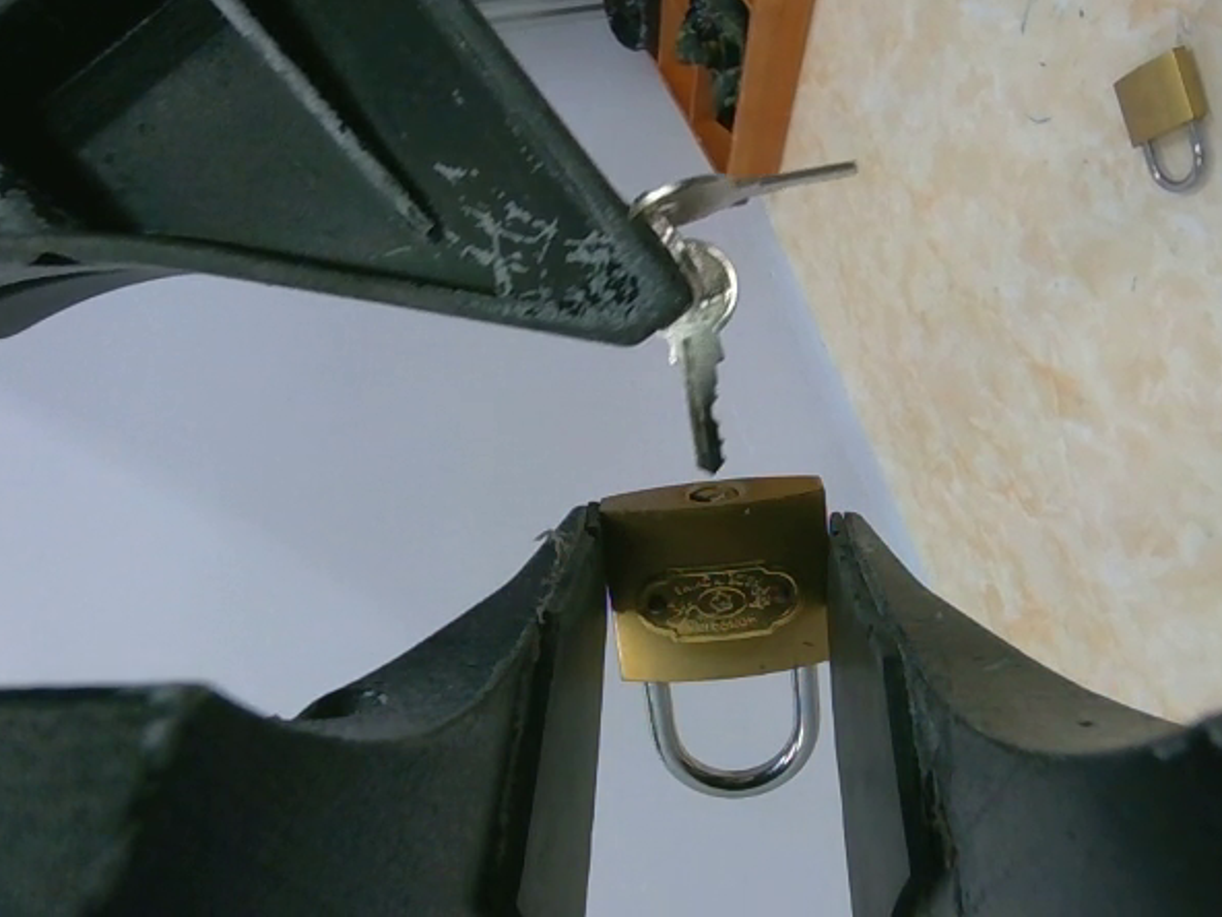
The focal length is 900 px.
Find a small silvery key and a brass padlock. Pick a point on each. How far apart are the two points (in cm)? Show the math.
Small silvery key: at (692, 199), depth ~ 13.0 cm
Brass padlock: at (1161, 91), depth ~ 38.3 cm
Offset across the image ~ 22.3 cm
Depth offset = 38.3 - 13.0 = 25.3 cm
Total distance = sqrt(offset across the image**2 + depth offset**2) = sqrt(22.3**2 + 25.3**2) = 33.7 cm
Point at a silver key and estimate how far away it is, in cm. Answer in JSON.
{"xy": [692, 337], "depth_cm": 13.1}
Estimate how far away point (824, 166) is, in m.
0.656
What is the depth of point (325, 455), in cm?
70.7
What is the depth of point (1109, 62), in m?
0.418
